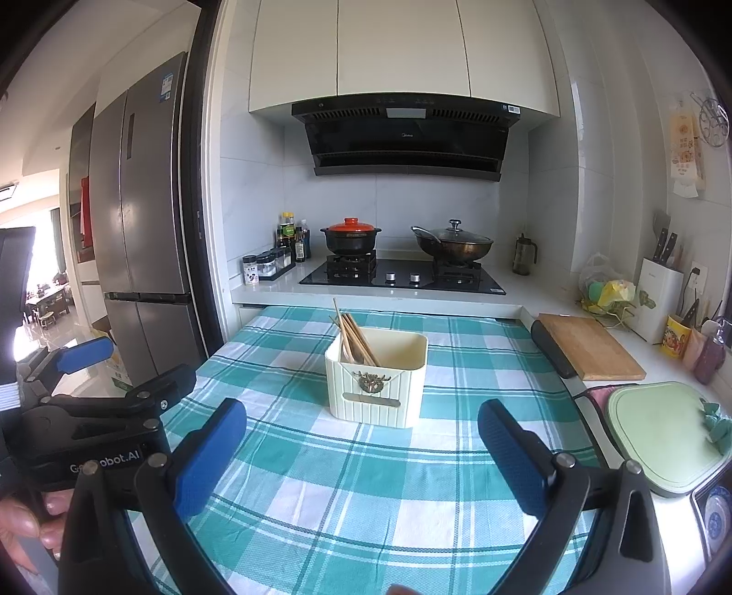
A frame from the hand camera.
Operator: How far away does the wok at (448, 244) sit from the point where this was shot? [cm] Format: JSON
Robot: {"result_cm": 95.4}
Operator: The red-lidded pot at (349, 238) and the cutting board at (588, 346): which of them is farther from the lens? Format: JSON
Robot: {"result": "red-lidded pot"}
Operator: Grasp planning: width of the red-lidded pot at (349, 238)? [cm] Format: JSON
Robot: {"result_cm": 20.2}
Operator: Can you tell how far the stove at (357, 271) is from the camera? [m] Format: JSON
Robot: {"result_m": 1.118}
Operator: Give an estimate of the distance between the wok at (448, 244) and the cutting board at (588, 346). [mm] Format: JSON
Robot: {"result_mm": 599}
